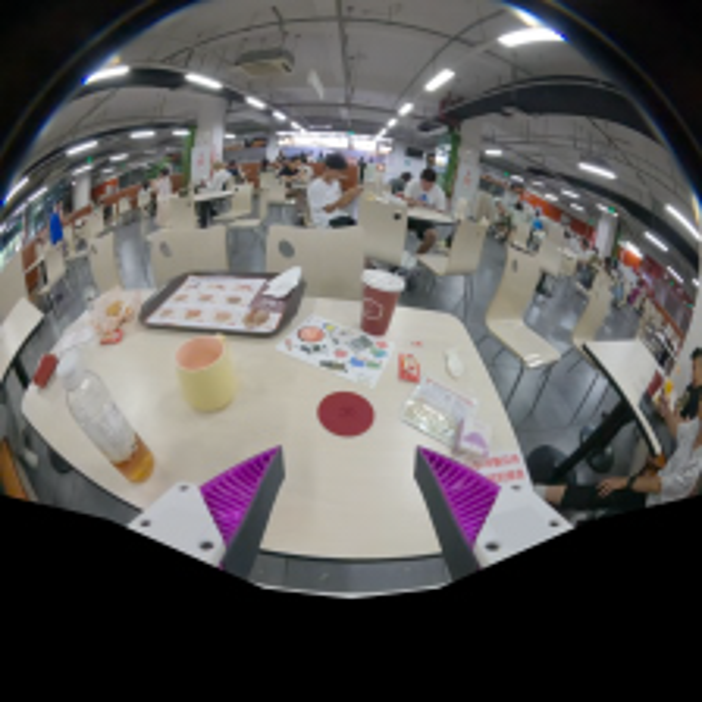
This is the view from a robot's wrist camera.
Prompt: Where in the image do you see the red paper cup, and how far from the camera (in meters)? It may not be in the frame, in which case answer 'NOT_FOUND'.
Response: [380, 302], 0.563 meters

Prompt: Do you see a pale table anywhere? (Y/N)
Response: Y

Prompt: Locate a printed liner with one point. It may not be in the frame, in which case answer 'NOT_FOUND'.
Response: [220, 305]

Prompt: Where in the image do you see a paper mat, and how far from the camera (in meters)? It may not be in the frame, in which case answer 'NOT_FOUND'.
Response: [330, 346], 0.570 meters

